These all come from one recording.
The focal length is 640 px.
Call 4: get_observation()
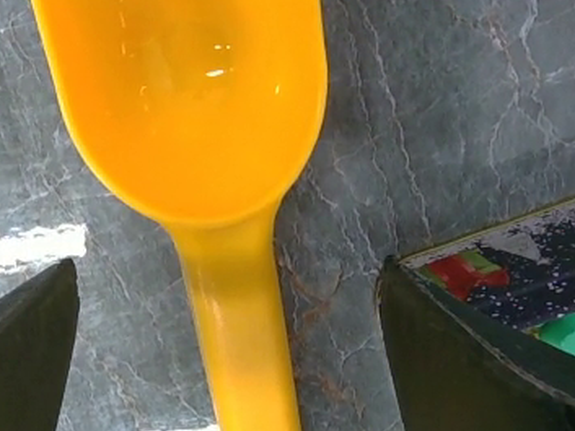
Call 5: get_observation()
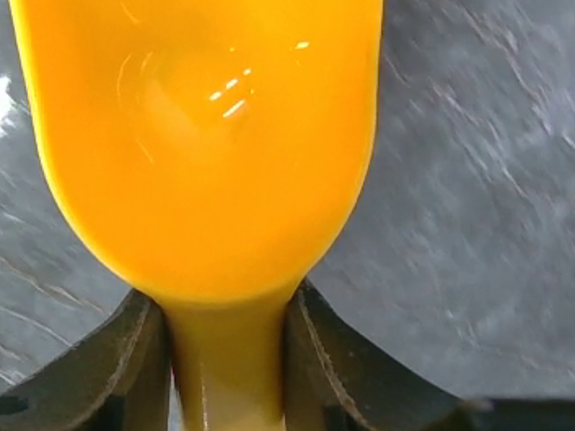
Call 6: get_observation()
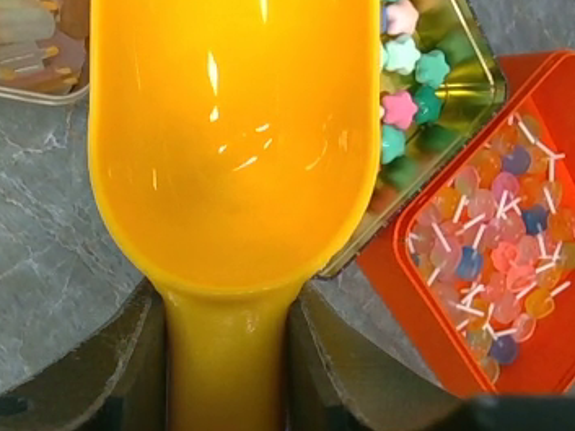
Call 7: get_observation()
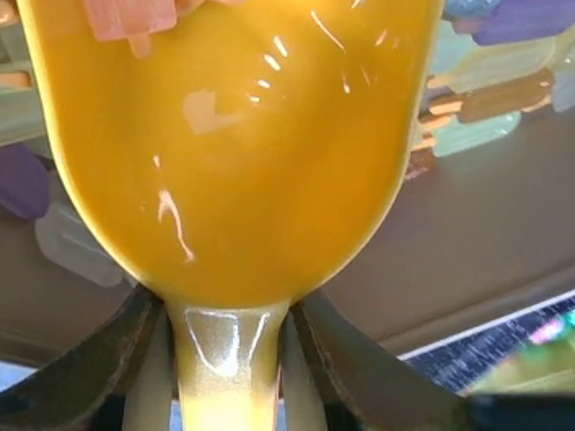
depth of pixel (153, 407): 0.102 m
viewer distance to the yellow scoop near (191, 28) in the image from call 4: 0.157 m
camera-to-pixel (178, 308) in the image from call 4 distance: 0.193 m
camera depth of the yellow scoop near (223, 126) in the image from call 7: 0.122 m
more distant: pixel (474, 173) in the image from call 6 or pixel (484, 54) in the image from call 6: pixel (474, 173) in the image from call 6
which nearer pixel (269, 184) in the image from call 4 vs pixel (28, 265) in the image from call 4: pixel (269, 184) in the image from call 4
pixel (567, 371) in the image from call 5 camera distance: 0.229 m
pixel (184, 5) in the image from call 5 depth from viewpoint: 0.109 m
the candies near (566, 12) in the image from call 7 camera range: 0.162 m
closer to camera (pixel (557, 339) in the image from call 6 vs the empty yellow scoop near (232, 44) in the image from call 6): the empty yellow scoop near (232, 44) in the image from call 6
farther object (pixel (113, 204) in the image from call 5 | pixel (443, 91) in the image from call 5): pixel (443, 91) in the image from call 5
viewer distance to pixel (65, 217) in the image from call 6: 0.313 m
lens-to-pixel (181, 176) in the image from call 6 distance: 0.127 m
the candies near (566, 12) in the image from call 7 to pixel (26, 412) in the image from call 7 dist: 0.154 m
